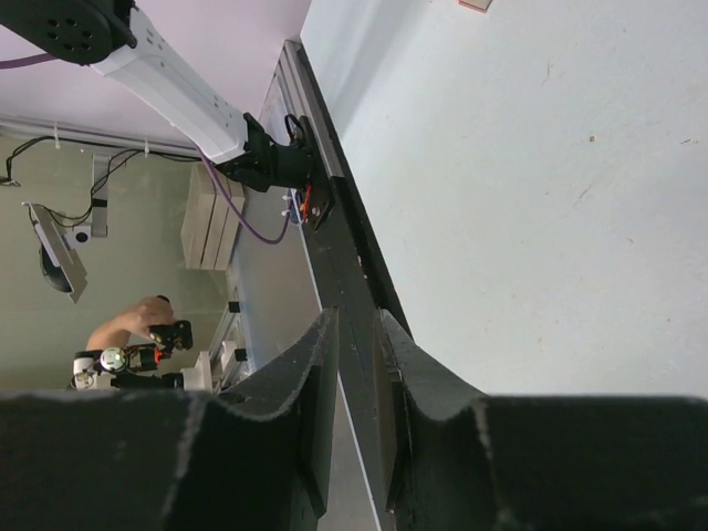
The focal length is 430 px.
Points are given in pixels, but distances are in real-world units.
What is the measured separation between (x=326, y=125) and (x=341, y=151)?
0.072m

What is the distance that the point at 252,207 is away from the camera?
3.142ft

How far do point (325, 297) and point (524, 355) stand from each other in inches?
13.26

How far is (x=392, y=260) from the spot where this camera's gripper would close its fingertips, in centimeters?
33.9

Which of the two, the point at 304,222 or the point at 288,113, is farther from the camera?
the point at 288,113

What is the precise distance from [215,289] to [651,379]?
1.171m

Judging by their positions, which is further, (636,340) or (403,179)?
(403,179)

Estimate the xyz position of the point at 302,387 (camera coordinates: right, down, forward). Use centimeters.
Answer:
(-1.1, 2.2, 8.1)

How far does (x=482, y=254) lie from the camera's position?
36.6 cm

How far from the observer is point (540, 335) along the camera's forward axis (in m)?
0.314

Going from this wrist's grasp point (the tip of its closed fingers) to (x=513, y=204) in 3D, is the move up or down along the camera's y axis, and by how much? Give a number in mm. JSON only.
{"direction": "up", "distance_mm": 68}

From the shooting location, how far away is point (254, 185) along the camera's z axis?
2.049 feet

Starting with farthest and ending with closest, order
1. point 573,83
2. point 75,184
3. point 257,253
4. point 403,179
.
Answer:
1. point 75,184
2. point 257,253
3. point 403,179
4. point 573,83

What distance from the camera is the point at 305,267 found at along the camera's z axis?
0.683m

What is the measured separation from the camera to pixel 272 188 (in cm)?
83.8

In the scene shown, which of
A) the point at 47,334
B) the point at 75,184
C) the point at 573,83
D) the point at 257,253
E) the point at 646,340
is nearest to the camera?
the point at 646,340

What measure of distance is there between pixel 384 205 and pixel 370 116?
0.122m

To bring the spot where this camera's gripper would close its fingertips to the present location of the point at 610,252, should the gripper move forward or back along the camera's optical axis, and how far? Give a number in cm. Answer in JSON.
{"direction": "forward", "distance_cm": 12.2}

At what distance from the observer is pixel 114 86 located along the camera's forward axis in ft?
2.697

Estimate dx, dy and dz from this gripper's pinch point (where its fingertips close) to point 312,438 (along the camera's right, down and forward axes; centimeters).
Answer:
(-0.7, 1.4, -7.2)

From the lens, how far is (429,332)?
0.423 metres

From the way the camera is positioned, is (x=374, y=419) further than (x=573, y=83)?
Yes

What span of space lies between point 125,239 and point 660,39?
1.219 meters

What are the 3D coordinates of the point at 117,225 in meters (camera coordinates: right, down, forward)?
(-0.645, -0.117, 1.148)

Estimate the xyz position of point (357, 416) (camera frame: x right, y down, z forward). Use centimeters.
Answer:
(-0.2, 18.0, 52.7)

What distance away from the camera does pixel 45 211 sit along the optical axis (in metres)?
0.878

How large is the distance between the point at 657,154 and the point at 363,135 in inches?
14.19
